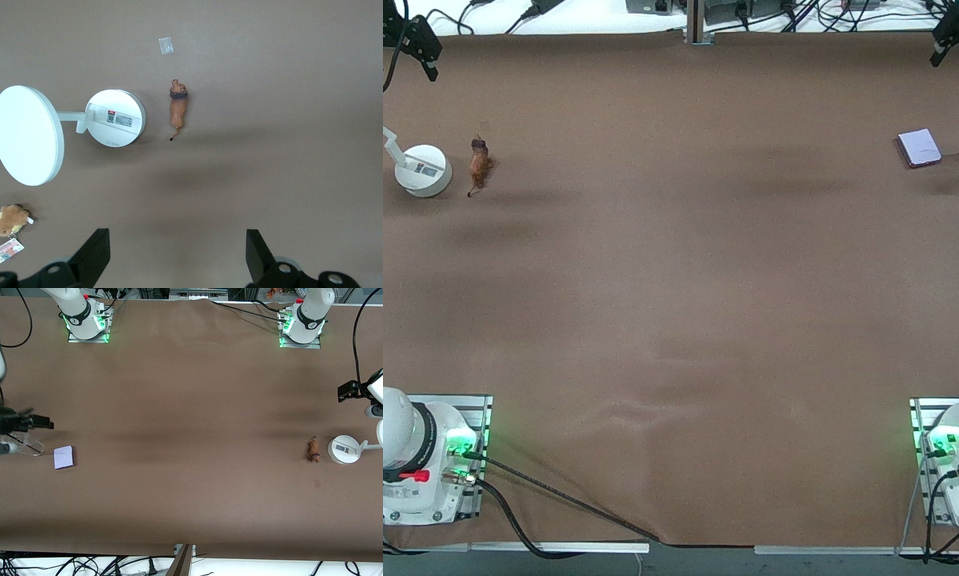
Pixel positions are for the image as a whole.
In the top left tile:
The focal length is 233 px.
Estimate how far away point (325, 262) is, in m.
0.591
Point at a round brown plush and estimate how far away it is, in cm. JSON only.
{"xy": [12, 219], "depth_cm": 53.2}
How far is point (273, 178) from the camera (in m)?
0.536
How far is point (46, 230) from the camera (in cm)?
57.1
